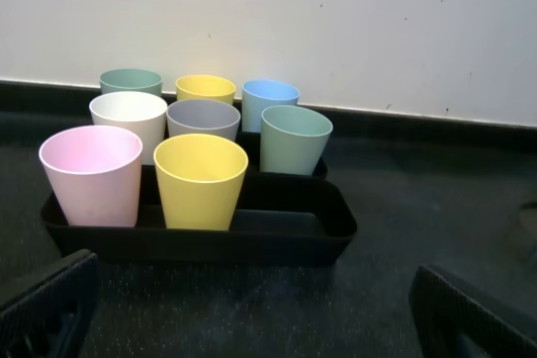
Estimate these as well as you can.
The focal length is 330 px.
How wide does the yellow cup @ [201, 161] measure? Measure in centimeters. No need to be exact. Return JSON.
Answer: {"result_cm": 6}
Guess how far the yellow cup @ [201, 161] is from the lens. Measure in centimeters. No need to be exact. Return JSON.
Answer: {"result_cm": 29}
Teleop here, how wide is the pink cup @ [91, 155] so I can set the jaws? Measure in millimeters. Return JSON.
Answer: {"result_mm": 67}
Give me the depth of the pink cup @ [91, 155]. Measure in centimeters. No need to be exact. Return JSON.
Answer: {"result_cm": 28}
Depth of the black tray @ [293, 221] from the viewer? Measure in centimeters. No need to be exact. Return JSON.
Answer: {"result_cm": 34}
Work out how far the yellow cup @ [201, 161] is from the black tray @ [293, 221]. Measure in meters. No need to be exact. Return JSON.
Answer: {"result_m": 0.12}
